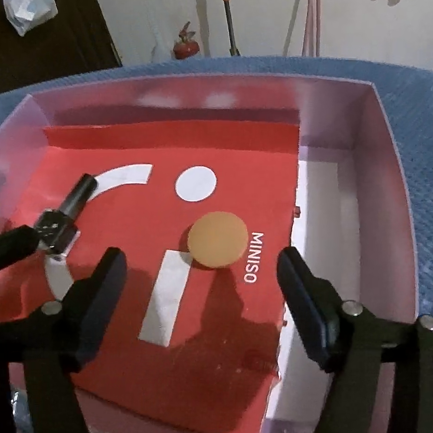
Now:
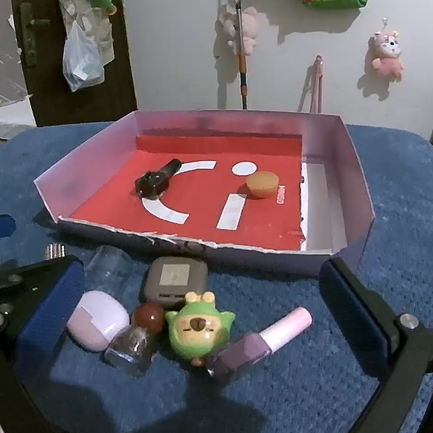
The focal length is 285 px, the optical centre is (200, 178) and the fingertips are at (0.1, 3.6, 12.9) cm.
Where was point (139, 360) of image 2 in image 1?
out of view
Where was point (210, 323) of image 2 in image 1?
out of view
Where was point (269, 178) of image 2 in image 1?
[229, 239]
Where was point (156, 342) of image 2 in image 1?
out of view
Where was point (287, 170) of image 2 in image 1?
[270, 189]
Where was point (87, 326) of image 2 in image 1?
out of view
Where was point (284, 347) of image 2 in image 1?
out of view
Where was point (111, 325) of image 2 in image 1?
out of view
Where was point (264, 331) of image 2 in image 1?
out of view
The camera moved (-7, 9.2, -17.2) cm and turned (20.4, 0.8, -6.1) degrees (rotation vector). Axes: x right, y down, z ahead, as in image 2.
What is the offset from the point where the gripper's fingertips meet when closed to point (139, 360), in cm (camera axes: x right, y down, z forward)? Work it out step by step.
In image 1: out of view, so can't triangulate
Depth by eye ≈ 15.1 cm
Right of the camera ≈ -3.8 cm
Down from the camera ≈ 11.5 cm
Offset = (right, down, depth) - fingertips = (-3.8, 11.5, 15.1) - (0.1, 3.6, 12.9) = (-3.9, 7.9, 2.2) cm
Between the fingers? no
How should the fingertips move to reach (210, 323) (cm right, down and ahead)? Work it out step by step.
In image 1: out of view, so can't triangulate
Depth by eye ≈ 16.2 cm
Right of the camera ≈ 0.6 cm
Down from the camera ≈ 9.0 cm
Offset = (right, down, depth) - fingertips = (0.6, 9.0, 16.2) - (0.1, 3.6, 12.9) = (0.5, 5.4, 3.3) cm
Between the fingers? no
